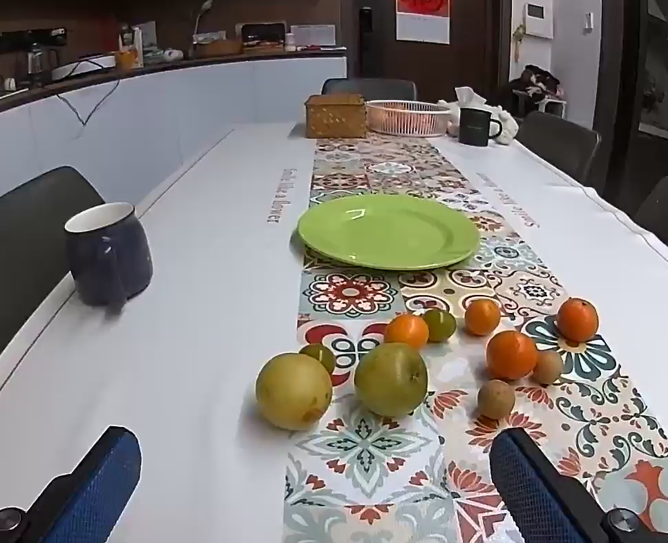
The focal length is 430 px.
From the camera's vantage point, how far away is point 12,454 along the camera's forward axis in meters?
0.219

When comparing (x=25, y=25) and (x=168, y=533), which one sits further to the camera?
(x=25, y=25)

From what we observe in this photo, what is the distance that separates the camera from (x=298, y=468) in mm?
235

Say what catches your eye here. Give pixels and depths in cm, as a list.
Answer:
- yellow-green pear [294, 392]: 24.0 cm
- green apple [391, 378]: 25.1 cm

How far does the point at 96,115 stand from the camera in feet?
4.036

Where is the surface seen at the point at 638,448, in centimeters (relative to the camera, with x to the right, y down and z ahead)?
(22.2, 12.0, 22.8)

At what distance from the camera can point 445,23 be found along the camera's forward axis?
7.164 ft

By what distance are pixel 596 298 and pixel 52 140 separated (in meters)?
1.326

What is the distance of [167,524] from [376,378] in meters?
0.153

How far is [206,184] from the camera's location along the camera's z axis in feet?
2.409

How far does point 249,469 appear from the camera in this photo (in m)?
0.232

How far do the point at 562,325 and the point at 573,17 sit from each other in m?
2.294

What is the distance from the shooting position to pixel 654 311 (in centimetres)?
38.1

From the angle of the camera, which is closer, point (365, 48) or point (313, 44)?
point (313, 44)

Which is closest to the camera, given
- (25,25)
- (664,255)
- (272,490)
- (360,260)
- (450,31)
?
(272,490)

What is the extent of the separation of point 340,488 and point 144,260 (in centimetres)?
30.2

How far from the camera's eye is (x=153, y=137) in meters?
1.705

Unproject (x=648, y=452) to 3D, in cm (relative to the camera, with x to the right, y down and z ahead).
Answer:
(22.9, 12.3, 22.3)
